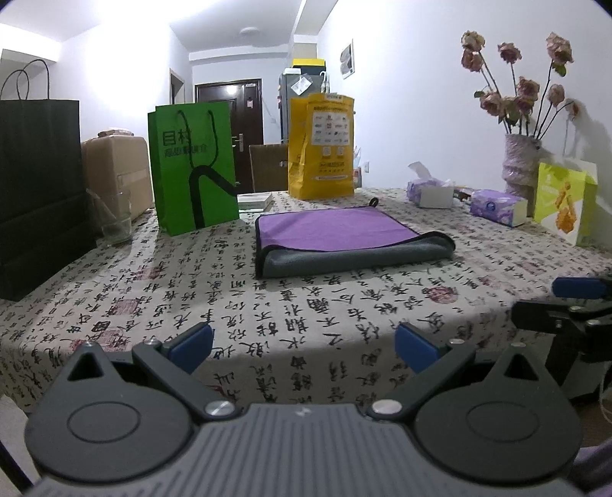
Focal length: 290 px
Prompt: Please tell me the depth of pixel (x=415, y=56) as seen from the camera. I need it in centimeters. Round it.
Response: 122 cm.

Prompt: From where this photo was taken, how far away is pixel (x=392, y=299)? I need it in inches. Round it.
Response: 12 in.

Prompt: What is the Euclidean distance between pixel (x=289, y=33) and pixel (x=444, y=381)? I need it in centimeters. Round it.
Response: 474 cm.

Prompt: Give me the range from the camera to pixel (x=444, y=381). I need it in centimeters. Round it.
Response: 7 cm.

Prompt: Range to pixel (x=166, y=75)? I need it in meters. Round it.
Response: 2.81 m.

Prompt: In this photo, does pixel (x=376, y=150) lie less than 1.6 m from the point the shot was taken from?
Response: Nope.

